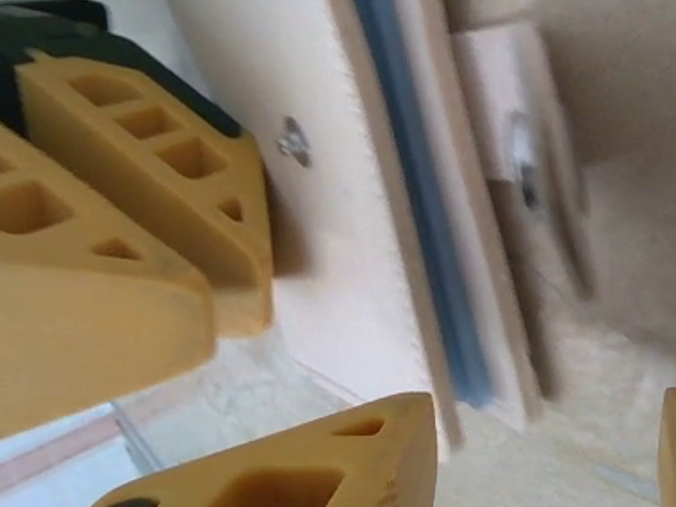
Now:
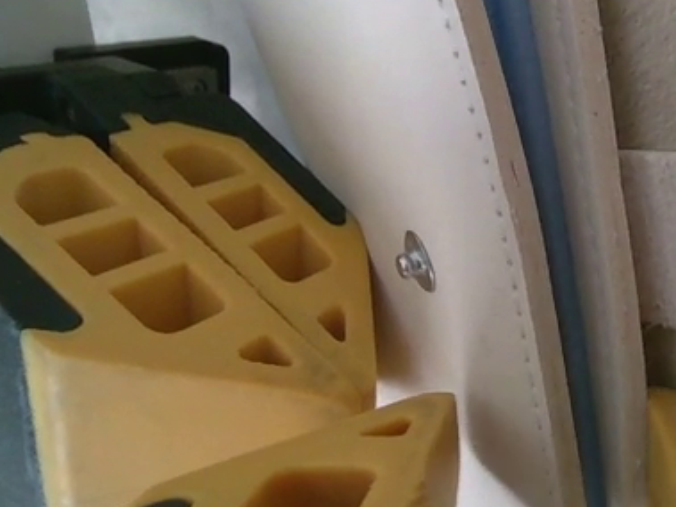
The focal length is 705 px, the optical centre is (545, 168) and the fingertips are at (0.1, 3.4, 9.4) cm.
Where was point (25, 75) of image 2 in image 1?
out of view
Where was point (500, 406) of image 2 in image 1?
[363, 252]
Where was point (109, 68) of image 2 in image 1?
[8, 14]
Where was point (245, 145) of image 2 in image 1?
[143, 75]
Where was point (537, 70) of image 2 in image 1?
out of view
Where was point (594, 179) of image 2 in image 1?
[426, 51]
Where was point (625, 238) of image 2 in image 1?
[459, 103]
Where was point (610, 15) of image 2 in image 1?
out of view
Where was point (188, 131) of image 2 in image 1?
[88, 63]
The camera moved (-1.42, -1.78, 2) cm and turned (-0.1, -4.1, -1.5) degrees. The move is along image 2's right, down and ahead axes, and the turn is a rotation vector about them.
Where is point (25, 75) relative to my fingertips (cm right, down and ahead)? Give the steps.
In image 1: out of view, so can't triangulate
Depth by eye ≈ 11.7 cm
Right of the camera = (x - centre x) × depth / focal length = (25 - 545) × 11.7 / 705 = -8.6 cm
Down from the camera = (y - centre y) × depth / focal length = (75 - 168) × 11.7 / 705 = -1.5 cm
From the fingertips = (right, down, depth) - fingertips = (-8.6, -1.5, 11.7) - (0.1, 3.4, 9.4) = (-8.7, -4.9, 2.3) cm
Between the fingers? no
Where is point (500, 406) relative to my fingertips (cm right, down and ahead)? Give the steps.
In image 1: (363, 252)
Lens distortion: small
With the camera's turn undone = (363, 252) rotated by (0.1, 4.1, 1.5) degrees = (414, 245)
Parallax in y = 245 - 406 = -161 px
Pixels from centre = 245 - 168 = 77 px
Depth = (focal length × move down - pixels from centre × move ahead) / parallax = (705 × (-1.78) - 77 × 2) / (-161) = (-1254.9 - 154) / (-161) = -1408.9 / (-161) = 8.8 cm
Right of the camera = (x - centre x) × depth / focal length = (500 - 545) × 8.8 / 705 = -0.6 cm
Down from the camera = (y - centre y) × depth / focal length = (406 - 168) × 8.8 / 705 = 3.0 cm
From the fingertips = (right, down, depth) - fingertips = (-0.6, 3.0, 8.8) - (0.1, 3.4, 9.4) = (-0.7, -0.4, -0.6) cm
Between the fingers? yes
